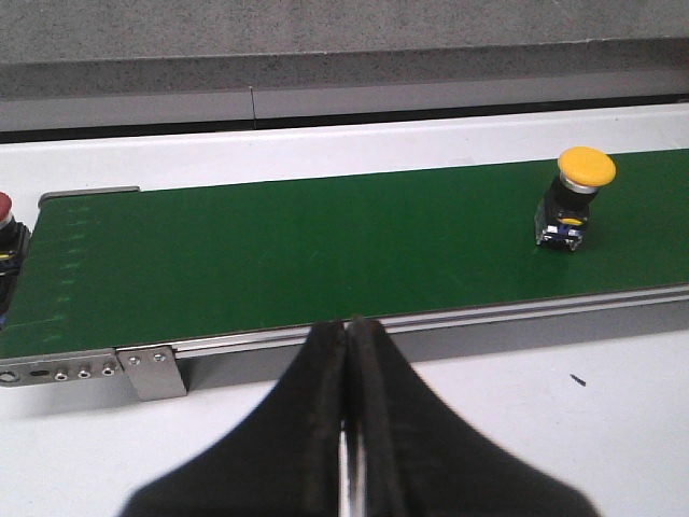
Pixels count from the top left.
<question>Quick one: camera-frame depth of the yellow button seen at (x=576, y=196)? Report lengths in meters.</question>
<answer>0.374 meters</answer>
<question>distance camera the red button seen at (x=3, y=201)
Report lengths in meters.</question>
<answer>0.416 meters</answer>
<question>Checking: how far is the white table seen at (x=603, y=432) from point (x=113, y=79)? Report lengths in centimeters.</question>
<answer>53.5 centimeters</answer>
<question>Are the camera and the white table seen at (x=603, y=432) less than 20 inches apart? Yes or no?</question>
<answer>yes</answer>
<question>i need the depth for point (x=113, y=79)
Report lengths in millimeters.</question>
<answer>533 millimeters</answer>
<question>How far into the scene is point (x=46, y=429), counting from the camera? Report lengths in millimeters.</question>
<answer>372 millimeters</answer>
